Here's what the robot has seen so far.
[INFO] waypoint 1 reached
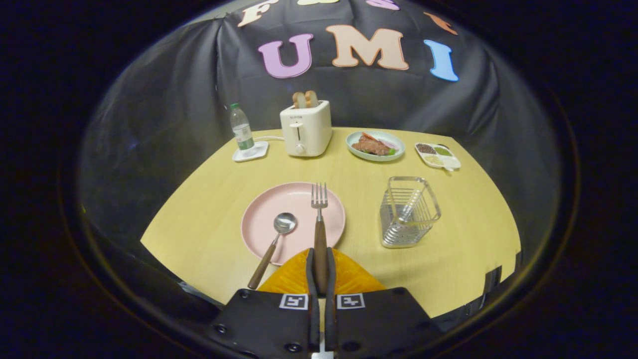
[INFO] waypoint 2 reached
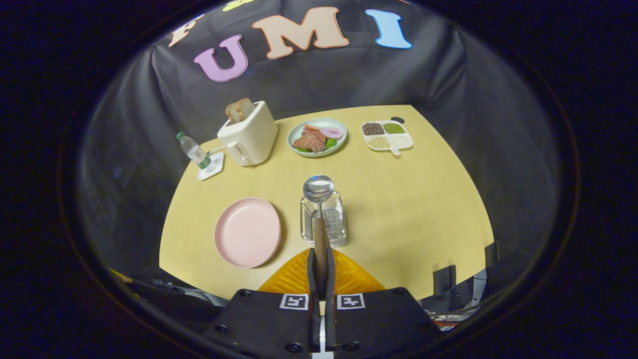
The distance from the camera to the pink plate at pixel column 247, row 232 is thirty-nine centimetres.
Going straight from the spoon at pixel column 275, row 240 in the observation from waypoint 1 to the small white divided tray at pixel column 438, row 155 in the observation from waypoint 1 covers fifty-nine centimetres.
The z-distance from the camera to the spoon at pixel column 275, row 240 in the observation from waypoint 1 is twenty-seven centimetres.
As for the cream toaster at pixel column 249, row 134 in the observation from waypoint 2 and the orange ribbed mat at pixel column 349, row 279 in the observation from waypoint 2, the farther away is the cream toaster.
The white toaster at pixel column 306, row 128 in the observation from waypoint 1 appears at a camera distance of forty-four centimetres.
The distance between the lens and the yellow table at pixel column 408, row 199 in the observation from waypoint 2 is thirty-seven centimetres.
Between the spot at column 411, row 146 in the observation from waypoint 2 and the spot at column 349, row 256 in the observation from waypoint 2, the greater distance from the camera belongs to the spot at column 411, row 146 in the observation from waypoint 2.
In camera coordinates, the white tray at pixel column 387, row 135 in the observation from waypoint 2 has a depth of fifty centimetres.
